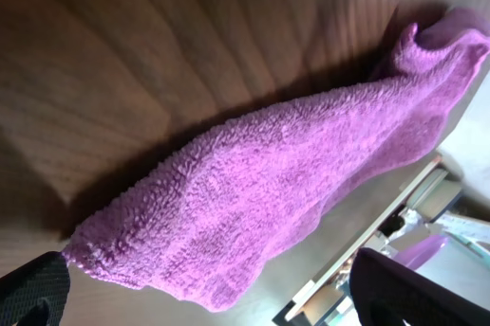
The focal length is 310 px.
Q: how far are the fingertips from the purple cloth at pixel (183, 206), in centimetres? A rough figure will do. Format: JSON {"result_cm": 3}
